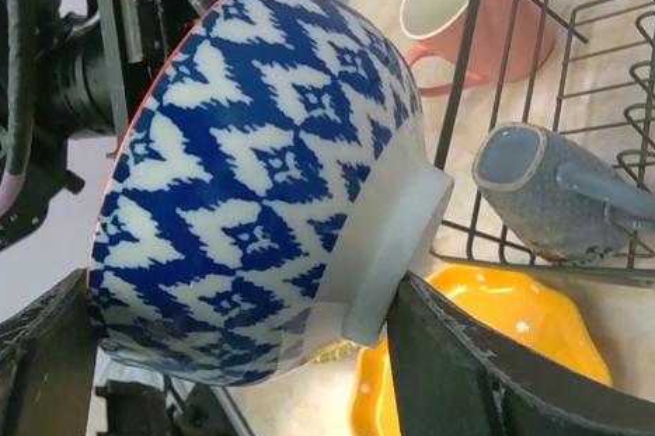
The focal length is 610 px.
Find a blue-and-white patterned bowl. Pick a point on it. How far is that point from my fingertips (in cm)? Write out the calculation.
Where the fingertips would meet: at (249, 281), depth: about 14.9 cm
Blue-and-white patterned bowl: at (279, 105), depth: about 11.4 cm
Ahead = object depth - fingertip depth = 11.4 - 14.9 = -3.5 cm
Right of the fingertips: about 0.7 cm
Down from the fingertips: about -3.8 cm
Distance = sqrt(ahead^2 + right^2 + down^2) = sqrt((-3.5)^2 + 0.7^2 + (-3.8)^2) = 5.2 cm
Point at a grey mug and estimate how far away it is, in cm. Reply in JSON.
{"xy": [556, 192], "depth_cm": 32.7}
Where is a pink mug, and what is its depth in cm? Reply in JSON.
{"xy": [436, 4], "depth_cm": 48.1}
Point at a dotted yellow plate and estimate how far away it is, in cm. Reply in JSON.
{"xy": [502, 297], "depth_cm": 42.1}
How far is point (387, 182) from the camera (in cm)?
12.7
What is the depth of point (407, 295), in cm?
12.6
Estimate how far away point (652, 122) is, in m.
0.400
